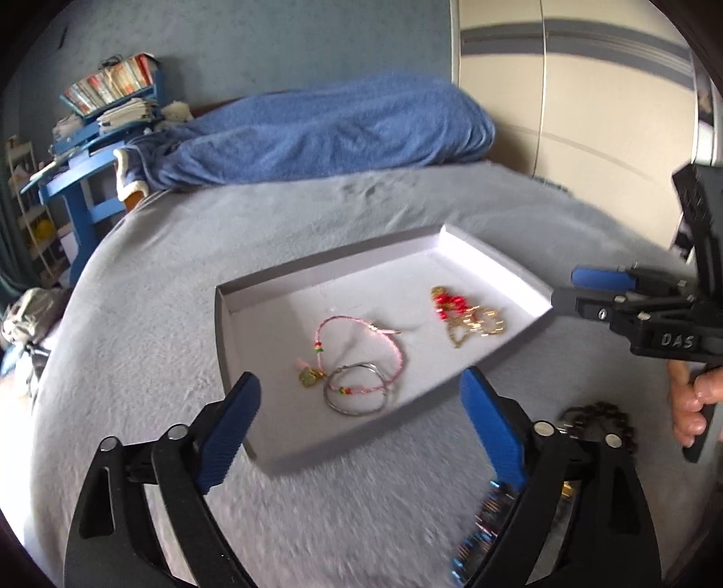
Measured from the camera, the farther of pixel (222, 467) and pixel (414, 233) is pixel (414, 233).
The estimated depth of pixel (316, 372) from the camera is 20.9 centimeters.
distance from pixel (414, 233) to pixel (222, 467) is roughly 32.3 centimeters
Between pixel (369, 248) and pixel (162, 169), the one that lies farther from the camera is pixel (162, 169).
